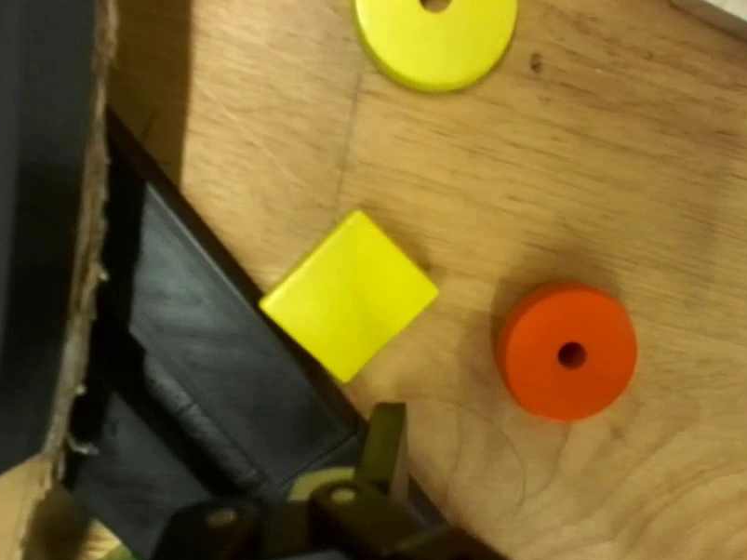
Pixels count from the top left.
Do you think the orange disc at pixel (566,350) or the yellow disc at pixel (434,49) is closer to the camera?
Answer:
The yellow disc
